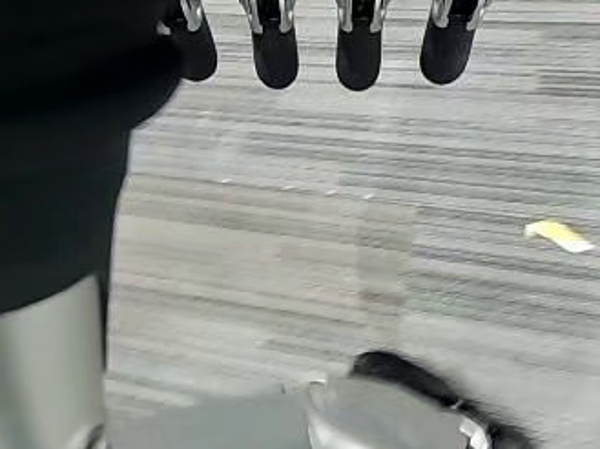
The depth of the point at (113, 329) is 73.7 cm.
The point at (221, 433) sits 22.4 cm from the camera.
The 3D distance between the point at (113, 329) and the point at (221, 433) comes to 55.5 cm.
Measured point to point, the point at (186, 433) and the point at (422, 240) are 48.9 cm apart.
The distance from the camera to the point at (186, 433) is 22.4 cm.
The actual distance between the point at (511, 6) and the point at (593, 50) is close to 11.5 cm.
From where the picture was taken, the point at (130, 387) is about 71.3 cm away.
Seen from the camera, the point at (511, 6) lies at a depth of 72.1 cm.
